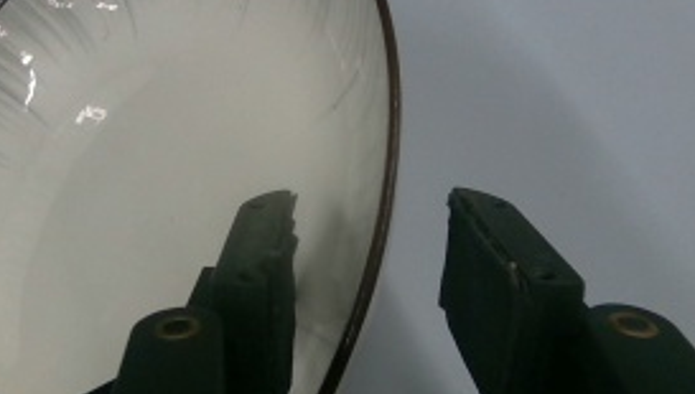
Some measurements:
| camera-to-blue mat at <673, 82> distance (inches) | 7.1 |
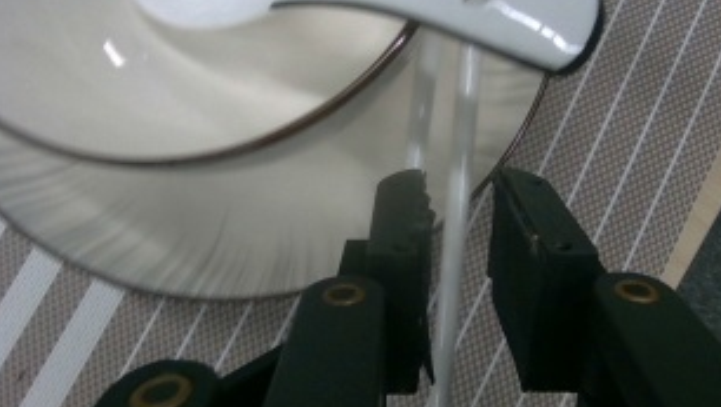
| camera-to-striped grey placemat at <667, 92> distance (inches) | 6.4 |
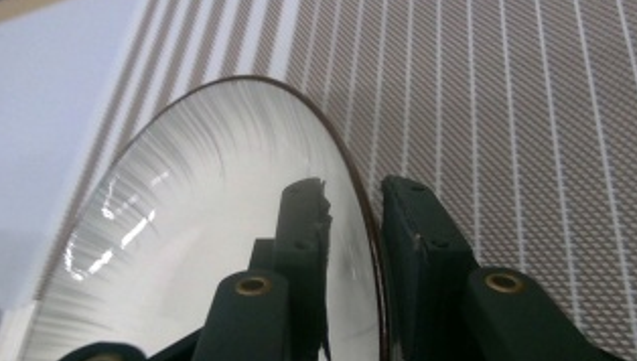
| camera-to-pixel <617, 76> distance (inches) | 5.9 |
